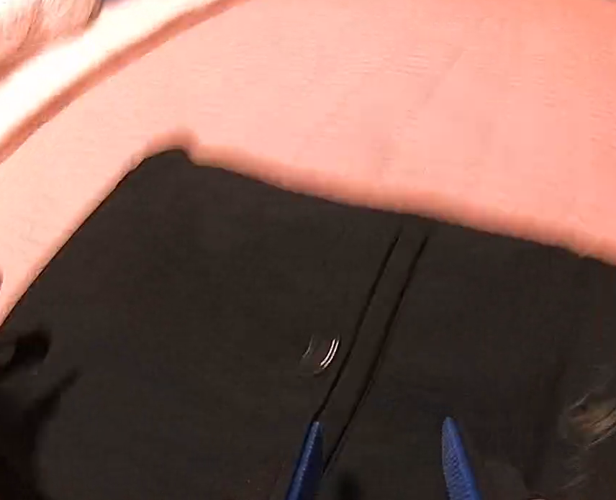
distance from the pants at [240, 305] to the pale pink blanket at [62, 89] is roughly 682 mm
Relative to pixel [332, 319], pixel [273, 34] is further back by 425 mm.
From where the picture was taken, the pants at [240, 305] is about 203 mm away.
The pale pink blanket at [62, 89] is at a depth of 653 mm.
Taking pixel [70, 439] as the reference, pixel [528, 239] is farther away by 29 mm.
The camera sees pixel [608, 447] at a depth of 122 mm.
